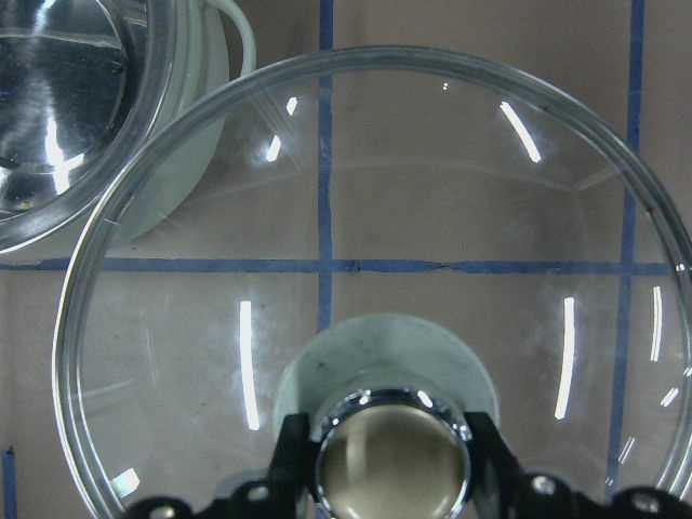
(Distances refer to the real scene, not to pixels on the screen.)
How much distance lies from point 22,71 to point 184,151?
0.214m

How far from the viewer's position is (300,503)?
12.5cm

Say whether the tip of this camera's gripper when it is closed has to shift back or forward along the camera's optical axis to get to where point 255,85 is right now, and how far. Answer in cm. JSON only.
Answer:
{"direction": "forward", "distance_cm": 3.8}

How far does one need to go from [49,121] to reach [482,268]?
325 mm

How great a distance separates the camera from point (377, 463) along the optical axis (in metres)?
0.133

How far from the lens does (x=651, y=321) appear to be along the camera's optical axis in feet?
1.313

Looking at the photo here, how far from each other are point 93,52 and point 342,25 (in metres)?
0.174

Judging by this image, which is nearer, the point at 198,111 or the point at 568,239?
the point at 198,111

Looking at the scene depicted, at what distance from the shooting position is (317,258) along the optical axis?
0.388 metres

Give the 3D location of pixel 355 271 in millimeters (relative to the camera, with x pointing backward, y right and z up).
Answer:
(-390, 2, -12)

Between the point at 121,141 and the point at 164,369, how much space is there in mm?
181

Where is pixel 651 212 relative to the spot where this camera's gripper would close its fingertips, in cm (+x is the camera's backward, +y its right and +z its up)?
(-3.8, 10.8, 7.7)

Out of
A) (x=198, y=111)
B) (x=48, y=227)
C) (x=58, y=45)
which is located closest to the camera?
(x=198, y=111)

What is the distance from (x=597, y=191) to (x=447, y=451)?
32.4cm

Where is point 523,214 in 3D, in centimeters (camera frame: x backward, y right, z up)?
(-39.1, 13.4, 3.2)

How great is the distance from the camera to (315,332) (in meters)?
0.391

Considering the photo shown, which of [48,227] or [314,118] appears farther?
[314,118]

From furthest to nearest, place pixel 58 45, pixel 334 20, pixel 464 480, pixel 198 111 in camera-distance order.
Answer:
pixel 334 20, pixel 58 45, pixel 198 111, pixel 464 480

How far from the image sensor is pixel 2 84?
326mm

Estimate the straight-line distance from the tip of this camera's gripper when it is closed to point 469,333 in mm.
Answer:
250

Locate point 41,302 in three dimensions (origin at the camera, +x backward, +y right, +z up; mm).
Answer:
(-383, -239, -35)

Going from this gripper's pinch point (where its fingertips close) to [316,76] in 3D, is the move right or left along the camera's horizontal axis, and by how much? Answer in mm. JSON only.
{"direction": "left", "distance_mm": 25}

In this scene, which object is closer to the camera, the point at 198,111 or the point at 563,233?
the point at 198,111

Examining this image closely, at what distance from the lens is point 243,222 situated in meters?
0.384

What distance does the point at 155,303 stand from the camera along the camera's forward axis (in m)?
0.377

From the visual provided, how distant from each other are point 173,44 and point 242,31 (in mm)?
35

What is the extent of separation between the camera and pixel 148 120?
0.250m
